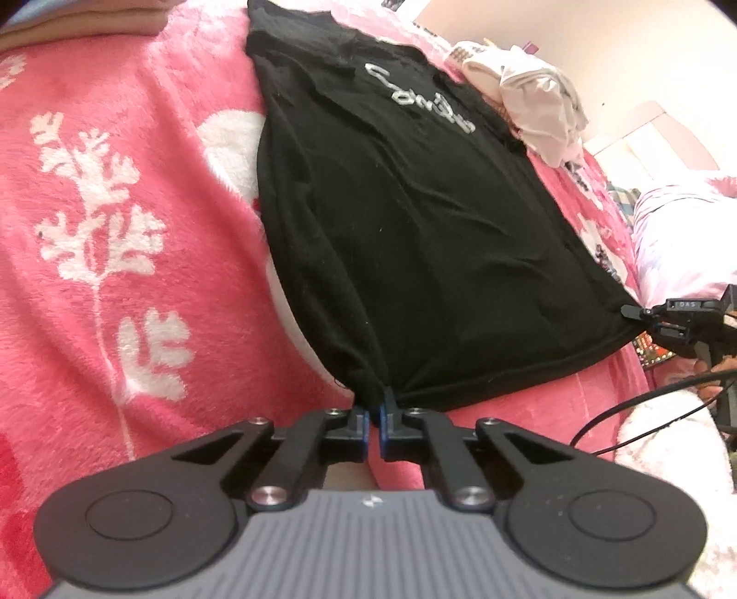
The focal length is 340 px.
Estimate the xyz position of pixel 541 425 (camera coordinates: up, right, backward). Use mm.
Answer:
(-83, 128, -228)

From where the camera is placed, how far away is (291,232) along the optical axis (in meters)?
0.175

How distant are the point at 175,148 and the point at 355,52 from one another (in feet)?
1.065

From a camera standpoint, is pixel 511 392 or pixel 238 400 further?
pixel 511 392

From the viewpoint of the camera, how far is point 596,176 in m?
1.025

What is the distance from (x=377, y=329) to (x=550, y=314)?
0.633ft

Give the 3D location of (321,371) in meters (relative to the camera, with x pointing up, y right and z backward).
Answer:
(-0.027, -0.024, -0.163)

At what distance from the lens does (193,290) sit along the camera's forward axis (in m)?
0.142

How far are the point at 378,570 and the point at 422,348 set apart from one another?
6.26 inches

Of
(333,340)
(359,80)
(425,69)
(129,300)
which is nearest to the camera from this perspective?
(129,300)

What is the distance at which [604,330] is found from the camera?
344 millimetres

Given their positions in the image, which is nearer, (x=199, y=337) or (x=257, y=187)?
(x=199, y=337)

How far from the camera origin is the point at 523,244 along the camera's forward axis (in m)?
0.309

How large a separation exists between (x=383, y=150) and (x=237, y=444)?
0.818 feet

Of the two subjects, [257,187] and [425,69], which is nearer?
[257,187]

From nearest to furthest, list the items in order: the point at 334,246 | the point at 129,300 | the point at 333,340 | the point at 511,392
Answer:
1. the point at 129,300
2. the point at 333,340
3. the point at 334,246
4. the point at 511,392

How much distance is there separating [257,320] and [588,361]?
31.4 centimetres

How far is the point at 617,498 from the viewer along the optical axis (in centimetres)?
5.0

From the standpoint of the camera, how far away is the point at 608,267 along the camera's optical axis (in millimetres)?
531

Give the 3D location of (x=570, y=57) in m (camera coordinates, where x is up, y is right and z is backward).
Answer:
(1.462, 1.133, -1.300)

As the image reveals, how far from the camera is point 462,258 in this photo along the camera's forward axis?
25.1 cm

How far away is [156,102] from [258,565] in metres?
0.246

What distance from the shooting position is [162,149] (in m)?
0.154
